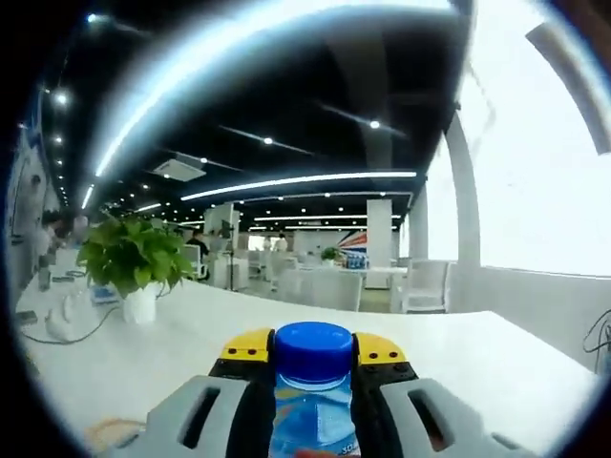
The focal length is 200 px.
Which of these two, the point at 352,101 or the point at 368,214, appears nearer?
the point at 352,101

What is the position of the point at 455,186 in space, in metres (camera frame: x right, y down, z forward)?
(1.915, -0.653, 2.178)

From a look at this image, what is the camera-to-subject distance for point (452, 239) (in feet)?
7.71

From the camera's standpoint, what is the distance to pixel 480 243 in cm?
150.6

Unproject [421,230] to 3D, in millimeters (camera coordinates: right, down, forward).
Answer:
(2426, -104, 4092)

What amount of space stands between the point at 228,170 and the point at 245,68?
2353mm

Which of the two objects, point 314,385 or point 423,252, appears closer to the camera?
point 314,385

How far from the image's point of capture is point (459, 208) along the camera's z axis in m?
2.08

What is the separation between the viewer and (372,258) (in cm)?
489.5

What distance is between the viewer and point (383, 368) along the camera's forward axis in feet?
0.21

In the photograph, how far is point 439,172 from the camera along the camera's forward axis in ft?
9.36

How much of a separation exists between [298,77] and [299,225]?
378.2 cm

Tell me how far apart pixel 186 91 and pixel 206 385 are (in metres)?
3.00

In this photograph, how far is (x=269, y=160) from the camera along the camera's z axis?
3536 mm

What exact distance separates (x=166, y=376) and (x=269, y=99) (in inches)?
110.83

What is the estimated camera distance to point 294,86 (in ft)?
6.50

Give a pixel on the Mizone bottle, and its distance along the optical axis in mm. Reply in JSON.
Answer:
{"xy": [312, 396], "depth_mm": 76}

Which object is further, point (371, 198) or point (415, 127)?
point (371, 198)
